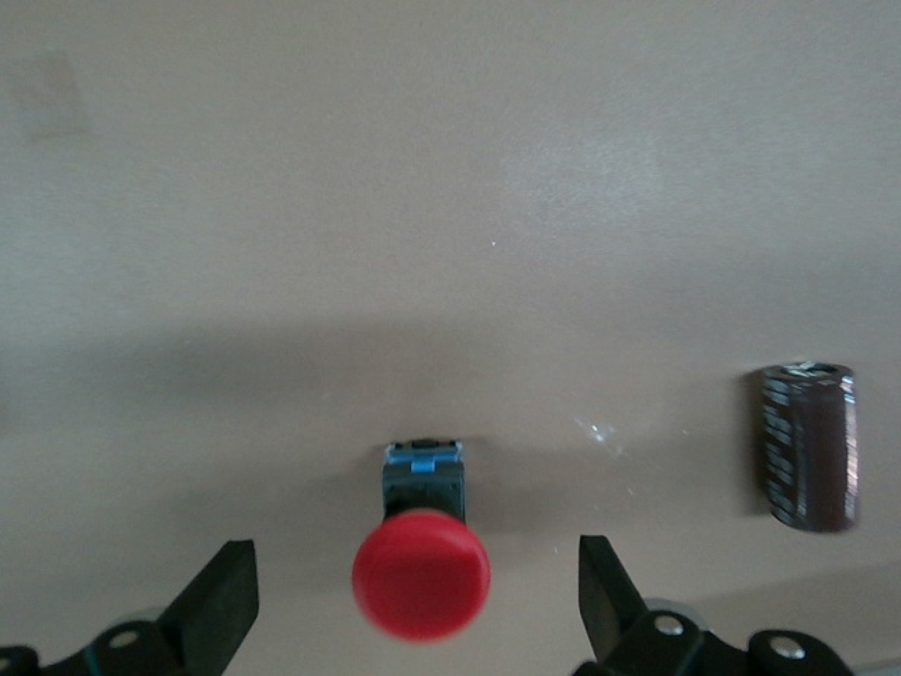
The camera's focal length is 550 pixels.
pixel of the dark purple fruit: Not in the image.
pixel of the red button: (420, 575)
